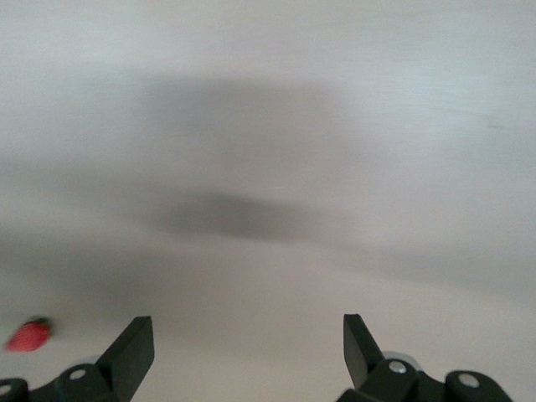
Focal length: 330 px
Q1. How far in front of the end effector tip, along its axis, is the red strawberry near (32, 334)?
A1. about 16.5cm

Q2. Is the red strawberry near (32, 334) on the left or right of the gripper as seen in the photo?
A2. left

